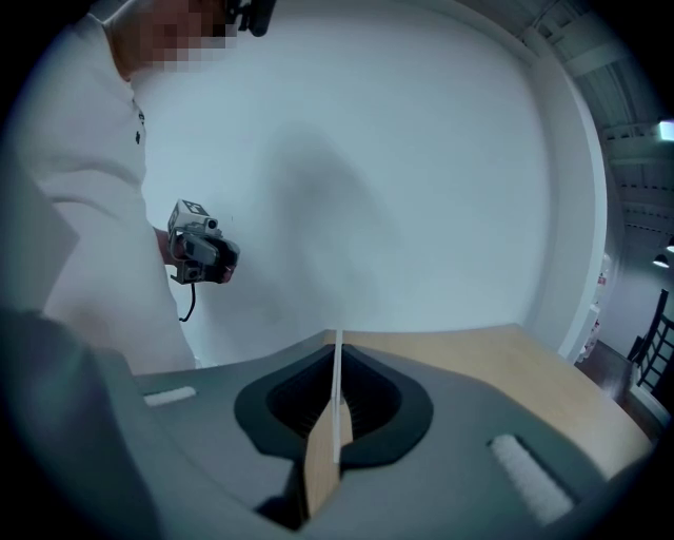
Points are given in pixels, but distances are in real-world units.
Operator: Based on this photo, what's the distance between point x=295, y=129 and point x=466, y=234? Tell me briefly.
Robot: About 68.0 cm.
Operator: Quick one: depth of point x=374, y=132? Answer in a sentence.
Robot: The camera is 40.9 cm from point x=374, y=132.
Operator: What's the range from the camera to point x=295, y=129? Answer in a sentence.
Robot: It's roughly 41.5 cm from the lens.
